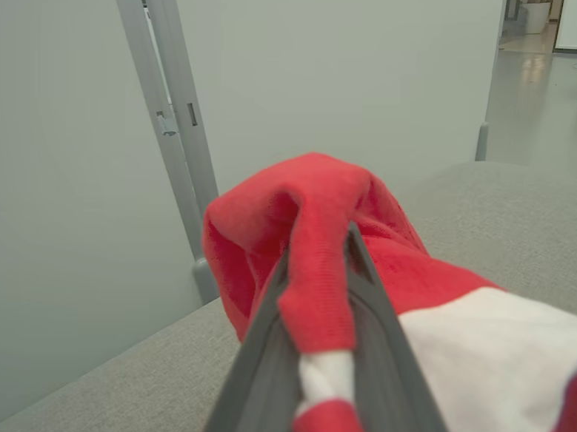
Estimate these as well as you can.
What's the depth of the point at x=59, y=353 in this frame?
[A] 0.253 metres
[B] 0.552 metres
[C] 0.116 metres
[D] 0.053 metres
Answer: B
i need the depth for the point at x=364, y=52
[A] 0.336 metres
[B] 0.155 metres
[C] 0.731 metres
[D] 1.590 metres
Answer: C
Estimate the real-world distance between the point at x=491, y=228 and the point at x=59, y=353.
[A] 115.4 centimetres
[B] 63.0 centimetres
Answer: B
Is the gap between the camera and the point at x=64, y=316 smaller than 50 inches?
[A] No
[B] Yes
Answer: B
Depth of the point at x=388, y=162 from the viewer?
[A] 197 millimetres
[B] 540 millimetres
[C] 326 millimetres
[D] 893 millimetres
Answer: D
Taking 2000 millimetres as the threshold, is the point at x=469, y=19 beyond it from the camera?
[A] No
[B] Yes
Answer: A
